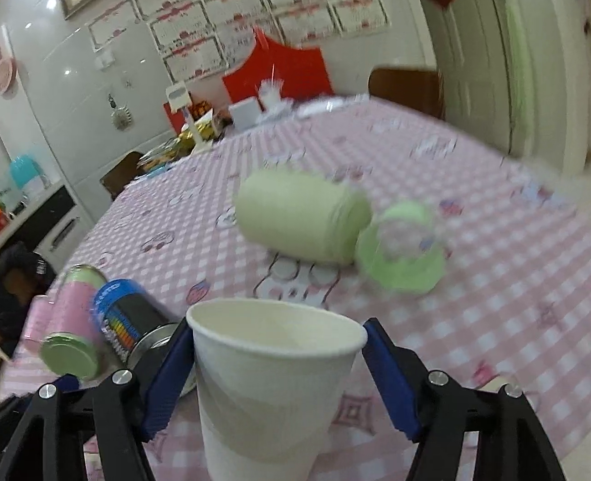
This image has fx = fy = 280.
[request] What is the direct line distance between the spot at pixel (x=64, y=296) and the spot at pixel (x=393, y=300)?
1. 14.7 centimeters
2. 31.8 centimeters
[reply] 2
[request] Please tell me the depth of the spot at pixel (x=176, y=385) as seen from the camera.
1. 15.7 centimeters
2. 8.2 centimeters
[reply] 2
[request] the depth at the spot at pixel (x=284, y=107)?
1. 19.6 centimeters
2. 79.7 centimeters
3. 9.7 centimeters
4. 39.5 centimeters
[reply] 2
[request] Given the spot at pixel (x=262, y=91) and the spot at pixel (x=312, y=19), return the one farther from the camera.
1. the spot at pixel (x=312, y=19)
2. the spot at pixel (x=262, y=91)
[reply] 1
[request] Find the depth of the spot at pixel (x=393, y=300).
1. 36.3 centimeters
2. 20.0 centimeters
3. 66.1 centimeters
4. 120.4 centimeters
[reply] 2
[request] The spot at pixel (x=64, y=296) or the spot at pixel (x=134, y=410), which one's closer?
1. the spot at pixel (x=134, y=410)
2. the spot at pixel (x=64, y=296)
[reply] 1
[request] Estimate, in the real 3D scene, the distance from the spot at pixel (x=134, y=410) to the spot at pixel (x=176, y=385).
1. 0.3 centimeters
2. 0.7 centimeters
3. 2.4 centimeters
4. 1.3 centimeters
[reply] 3
